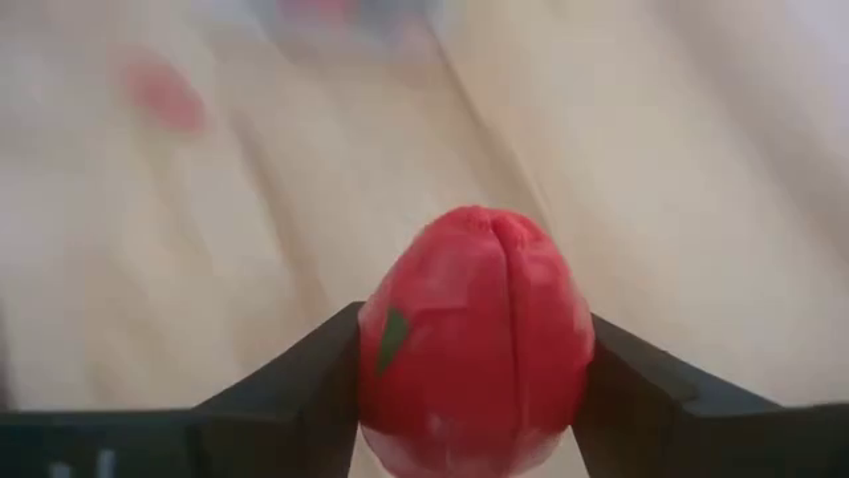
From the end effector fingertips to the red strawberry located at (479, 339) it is 3 cm.
